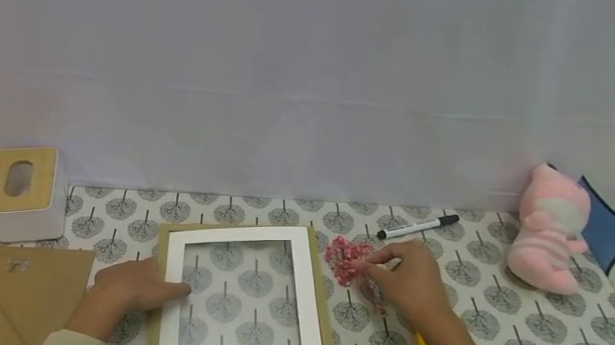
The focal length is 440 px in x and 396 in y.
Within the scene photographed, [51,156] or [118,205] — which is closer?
[51,156]

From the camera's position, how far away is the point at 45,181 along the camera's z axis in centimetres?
58.3

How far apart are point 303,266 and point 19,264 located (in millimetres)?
404

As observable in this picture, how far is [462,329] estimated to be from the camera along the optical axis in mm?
514

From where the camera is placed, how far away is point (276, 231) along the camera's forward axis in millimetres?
669

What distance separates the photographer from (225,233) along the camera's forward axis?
65.7 centimetres

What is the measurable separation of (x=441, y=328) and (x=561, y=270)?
25.8cm

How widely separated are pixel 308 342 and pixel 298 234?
0.568 ft

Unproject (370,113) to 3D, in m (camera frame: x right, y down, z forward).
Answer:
(0.082, -0.087, 0.649)

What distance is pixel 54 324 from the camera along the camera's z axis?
20.01 inches

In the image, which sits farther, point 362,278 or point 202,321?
point 362,278

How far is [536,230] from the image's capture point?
66.6 cm

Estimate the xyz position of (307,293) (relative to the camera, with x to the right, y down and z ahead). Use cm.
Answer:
(0.1, 18.2, 59.8)

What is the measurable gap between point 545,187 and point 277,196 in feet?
1.257

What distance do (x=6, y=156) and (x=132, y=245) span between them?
0.754ft

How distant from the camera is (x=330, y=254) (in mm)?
672

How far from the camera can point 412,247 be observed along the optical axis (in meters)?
0.586

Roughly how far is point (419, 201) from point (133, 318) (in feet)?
1.625

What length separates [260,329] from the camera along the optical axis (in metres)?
0.570

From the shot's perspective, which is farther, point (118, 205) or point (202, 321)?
point (118, 205)

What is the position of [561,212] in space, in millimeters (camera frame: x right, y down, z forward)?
(349, 66, 701)
